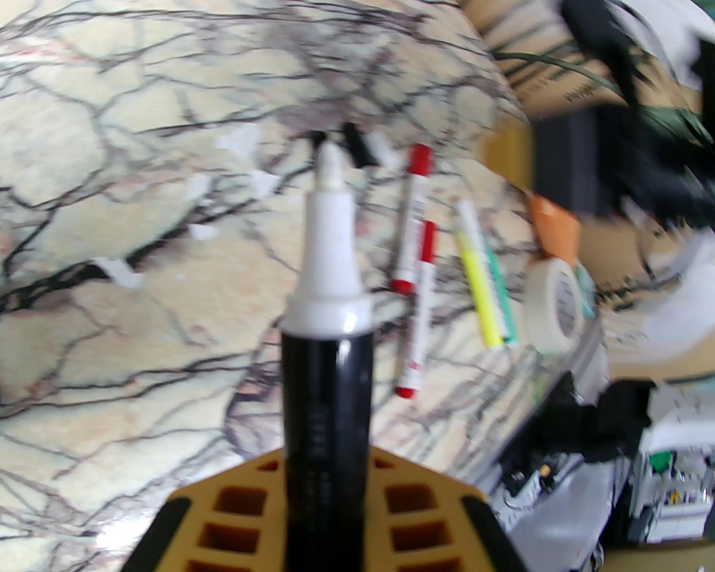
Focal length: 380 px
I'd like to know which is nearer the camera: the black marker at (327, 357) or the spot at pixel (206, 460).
black marker at (327, 357)
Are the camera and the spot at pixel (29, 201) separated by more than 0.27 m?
no
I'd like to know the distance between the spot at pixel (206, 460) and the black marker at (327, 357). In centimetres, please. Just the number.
18.1
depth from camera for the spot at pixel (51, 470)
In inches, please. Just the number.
5.4
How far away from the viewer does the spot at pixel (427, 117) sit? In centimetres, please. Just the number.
35.9
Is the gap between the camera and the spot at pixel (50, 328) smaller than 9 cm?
no
